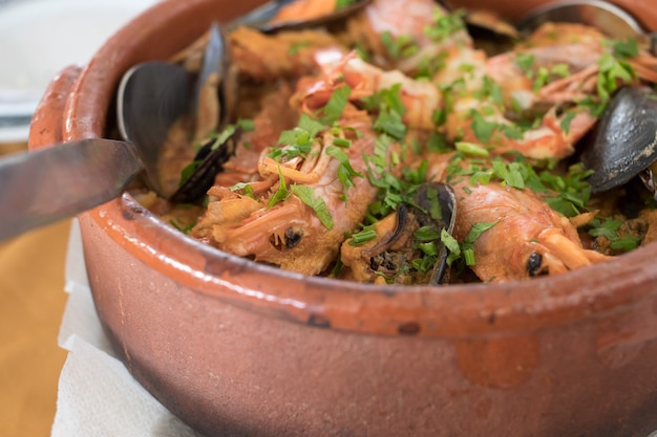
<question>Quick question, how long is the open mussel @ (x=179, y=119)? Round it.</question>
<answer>~8 centimetres</answer>
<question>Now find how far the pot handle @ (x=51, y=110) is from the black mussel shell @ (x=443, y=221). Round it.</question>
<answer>~15 centimetres</answer>
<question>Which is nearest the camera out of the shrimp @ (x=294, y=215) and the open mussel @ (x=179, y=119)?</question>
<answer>the shrimp</answer>
